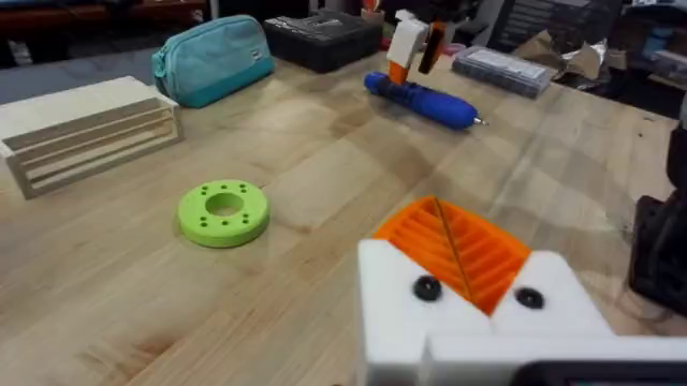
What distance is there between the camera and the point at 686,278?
39.0cm

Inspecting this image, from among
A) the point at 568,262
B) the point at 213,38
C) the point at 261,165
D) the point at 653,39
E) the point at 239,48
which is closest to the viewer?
the point at 568,262

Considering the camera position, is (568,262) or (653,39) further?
(653,39)

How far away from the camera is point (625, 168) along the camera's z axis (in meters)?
0.593

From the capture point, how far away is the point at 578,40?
1498 millimetres

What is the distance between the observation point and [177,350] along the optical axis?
29.1 centimetres

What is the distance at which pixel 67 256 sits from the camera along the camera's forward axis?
346 millimetres

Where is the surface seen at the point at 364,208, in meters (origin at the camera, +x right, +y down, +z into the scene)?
(0.027, 0.013, 0.447)

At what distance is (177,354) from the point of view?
0.288 metres

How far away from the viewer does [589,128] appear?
2.287 ft

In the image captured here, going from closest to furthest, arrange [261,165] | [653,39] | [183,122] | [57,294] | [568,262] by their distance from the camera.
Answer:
[57,294]
[568,262]
[261,165]
[183,122]
[653,39]

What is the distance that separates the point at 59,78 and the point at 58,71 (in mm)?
27

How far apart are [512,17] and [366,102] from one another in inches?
52.32

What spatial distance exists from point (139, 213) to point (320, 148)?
242mm

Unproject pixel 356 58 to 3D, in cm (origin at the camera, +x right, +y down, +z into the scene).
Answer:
(3.5, -29.3, 82.5)

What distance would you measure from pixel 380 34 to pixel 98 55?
103.1cm

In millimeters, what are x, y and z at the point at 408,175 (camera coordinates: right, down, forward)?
(89, -28, 512)

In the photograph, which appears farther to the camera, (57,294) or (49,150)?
(49,150)

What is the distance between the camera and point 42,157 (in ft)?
1.298

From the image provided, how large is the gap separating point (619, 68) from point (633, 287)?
1457mm

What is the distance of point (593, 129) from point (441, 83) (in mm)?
285

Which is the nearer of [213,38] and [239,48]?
[213,38]

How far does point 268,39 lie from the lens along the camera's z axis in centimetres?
78.0
